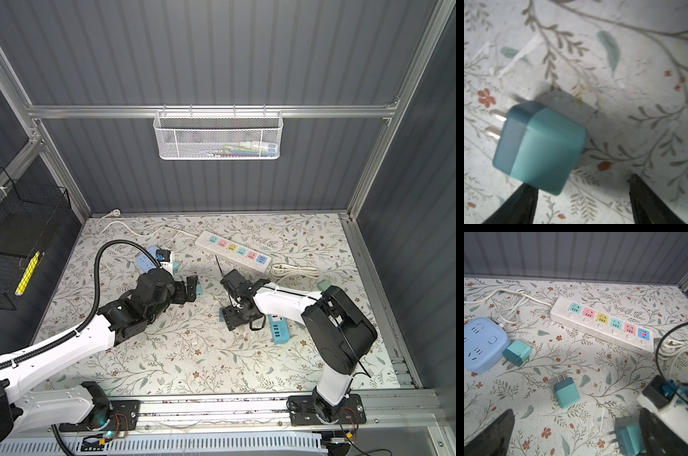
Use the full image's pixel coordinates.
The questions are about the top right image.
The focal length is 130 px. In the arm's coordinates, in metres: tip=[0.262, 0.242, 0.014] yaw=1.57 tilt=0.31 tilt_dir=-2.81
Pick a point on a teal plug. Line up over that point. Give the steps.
Teal plug: at (539, 147)
Where the gripper would land: (583, 175)
Error right in the picture ~ -0.022 m
Error up in the picture ~ 0.034 m
Picture right, in the arm's axes = (cos(yaw), sin(yaw)) = (cos(1.57), sin(1.57)) = (0.001, 1.000)
Picture up, in the arm's axes = (-sin(yaw), cos(yaw)) = (-1.000, 0.001)
Move = error right * picture right + error up * picture up = -0.022 * (0.001, 1.000) + 0.034 * (-1.000, 0.001) = (-0.034, -0.022) m
Goal = tip + move = (0.262, 0.242) + (-0.034, -0.022) = (0.228, 0.220) m
Length of the move = sqrt((-0.034)**2 + (-0.022)**2) = 0.040 m
Already lined up (within 0.02 m)? 0.040 >= 0.02, so no
